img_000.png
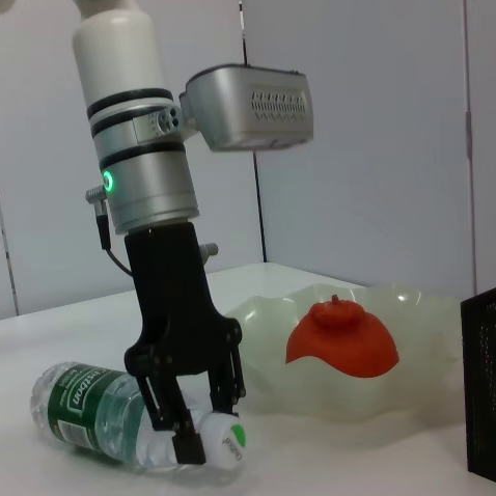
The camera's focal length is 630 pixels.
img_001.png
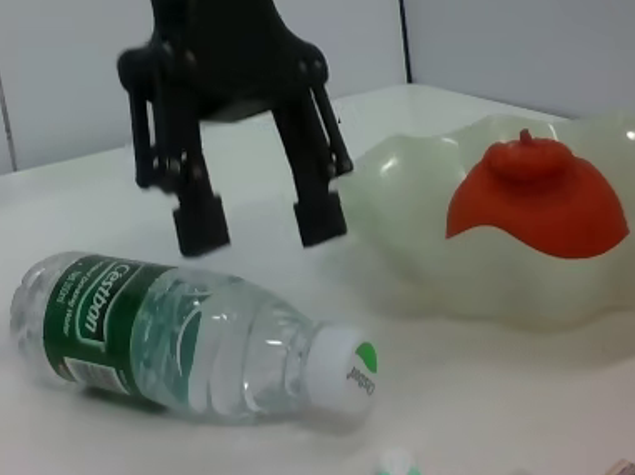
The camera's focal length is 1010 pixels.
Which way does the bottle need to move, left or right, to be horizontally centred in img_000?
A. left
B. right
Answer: B
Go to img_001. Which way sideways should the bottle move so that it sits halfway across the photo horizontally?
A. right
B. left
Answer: A
